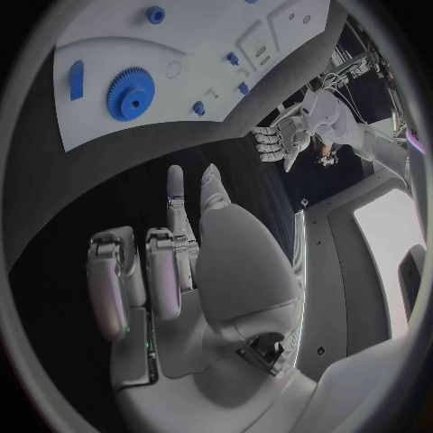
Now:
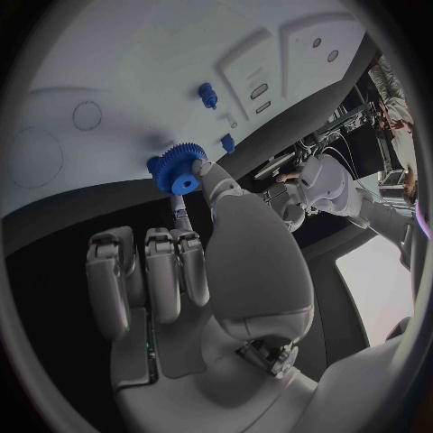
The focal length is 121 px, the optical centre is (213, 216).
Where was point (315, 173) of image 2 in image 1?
[312, 102]
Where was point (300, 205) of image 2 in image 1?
[306, 131]
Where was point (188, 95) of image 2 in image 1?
[222, 59]
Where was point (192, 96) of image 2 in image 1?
[224, 60]
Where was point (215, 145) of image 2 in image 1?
[234, 92]
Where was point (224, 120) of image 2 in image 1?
[240, 72]
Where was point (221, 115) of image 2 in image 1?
[239, 69]
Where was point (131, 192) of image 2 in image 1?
[176, 133]
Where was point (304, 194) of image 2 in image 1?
[307, 122]
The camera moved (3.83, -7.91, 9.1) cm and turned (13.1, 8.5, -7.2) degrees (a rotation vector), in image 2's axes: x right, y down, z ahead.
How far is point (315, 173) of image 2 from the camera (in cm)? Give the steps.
In image 1: (312, 102)
Lens distortion: too large to triangulate
Estimated depth ≈ 17.9 cm
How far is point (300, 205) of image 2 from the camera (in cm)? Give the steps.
In image 1: (306, 131)
Lens distortion: too large to triangulate
Estimated depth ≈ 22.6 cm
